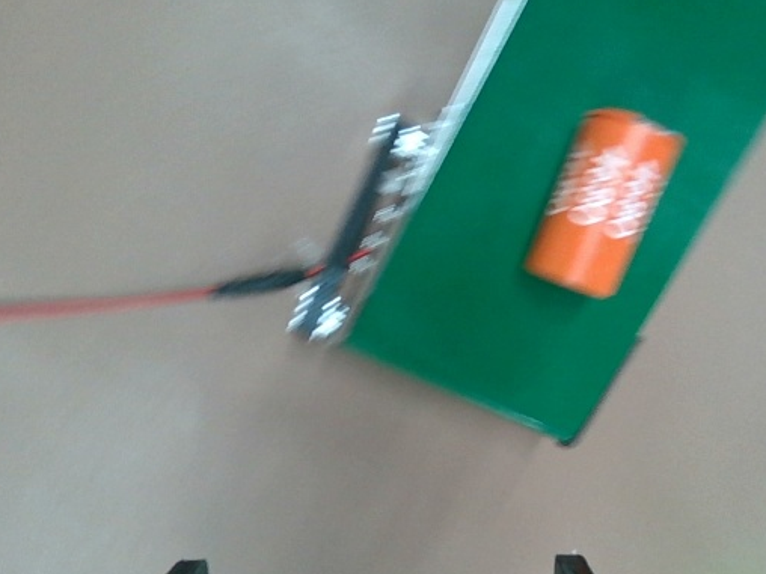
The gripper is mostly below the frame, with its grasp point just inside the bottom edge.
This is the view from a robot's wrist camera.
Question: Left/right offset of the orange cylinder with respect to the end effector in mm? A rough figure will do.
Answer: 104 millimetres right

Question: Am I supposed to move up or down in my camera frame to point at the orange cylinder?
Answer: up

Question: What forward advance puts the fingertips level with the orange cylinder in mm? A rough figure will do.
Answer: about 124 millimetres

